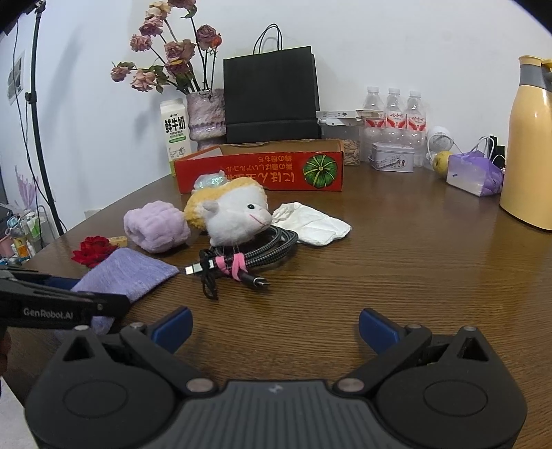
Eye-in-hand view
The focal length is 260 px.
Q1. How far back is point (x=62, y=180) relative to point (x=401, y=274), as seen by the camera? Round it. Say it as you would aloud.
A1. eighty-two centimetres

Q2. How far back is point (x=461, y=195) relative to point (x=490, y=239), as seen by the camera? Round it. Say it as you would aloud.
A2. sixteen centimetres

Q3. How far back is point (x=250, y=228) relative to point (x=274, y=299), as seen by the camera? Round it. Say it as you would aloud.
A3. three centimetres

